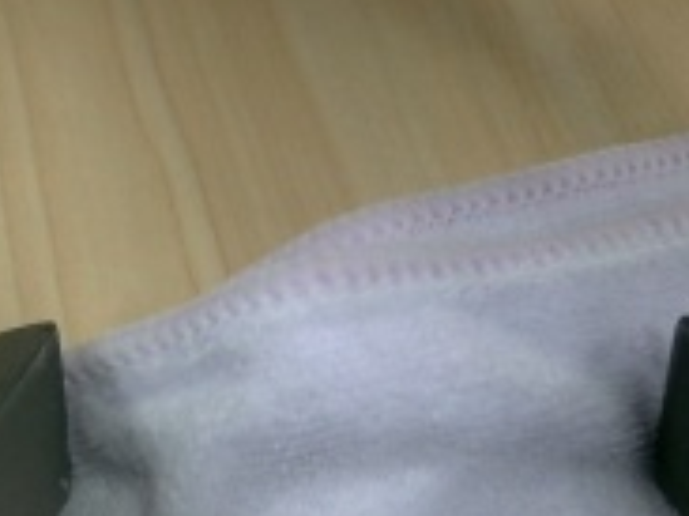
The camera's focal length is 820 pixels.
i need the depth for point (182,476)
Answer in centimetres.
Its depth is about 8.6 centimeters.
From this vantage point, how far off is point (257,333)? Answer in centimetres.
Depth: 10.4 centimeters.
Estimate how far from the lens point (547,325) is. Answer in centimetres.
Depth: 9.9 centimeters.
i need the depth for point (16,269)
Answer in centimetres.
Estimated at 11.9 centimeters.
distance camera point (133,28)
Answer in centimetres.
It's roughly 14.5 centimeters from the lens.
